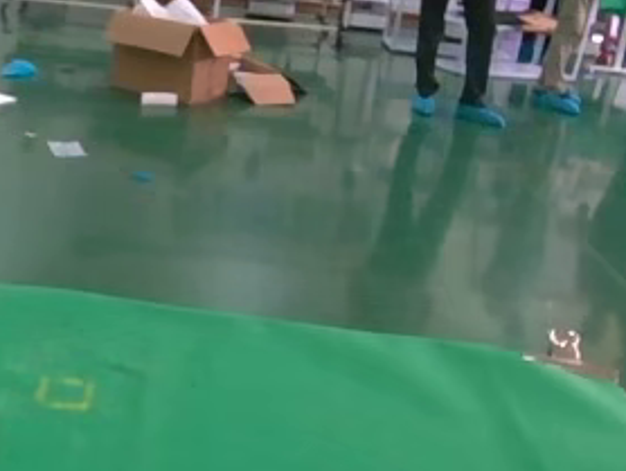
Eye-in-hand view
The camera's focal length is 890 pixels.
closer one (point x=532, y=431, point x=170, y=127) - Point x=532, y=431.
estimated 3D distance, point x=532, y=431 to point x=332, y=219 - 257cm.
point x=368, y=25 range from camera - 623cm.
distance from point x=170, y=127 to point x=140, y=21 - 59cm.
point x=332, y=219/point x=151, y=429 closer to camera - Point x=151, y=429.
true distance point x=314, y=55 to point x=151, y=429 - 526cm.
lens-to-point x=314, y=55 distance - 570cm.
